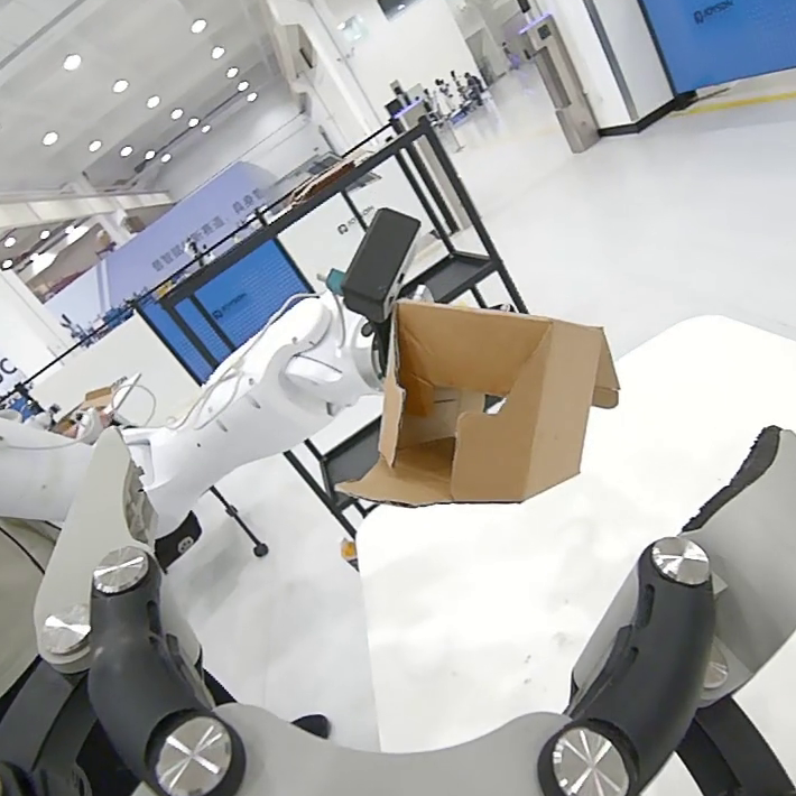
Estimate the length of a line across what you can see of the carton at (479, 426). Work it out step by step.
Actual size ≈ 8.7 cm
Opposite edges: (470, 503), (494, 310)
Apparent size = √((494 − 470)² + (503 − 310)²) = 194 px
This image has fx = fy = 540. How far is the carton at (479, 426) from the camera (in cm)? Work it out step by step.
Depth = focal length × actual size ÷ apparent size = 540 × 8.7 ÷ 194 = 24.2 cm
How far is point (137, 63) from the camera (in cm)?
546.9
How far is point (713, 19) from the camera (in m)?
3.247
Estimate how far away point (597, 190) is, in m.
3.751
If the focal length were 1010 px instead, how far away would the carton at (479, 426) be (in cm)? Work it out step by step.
Depth = focal length × actual size ÷ apparent size = 1010 × 8.7 ÷ 194 = 45.3 cm
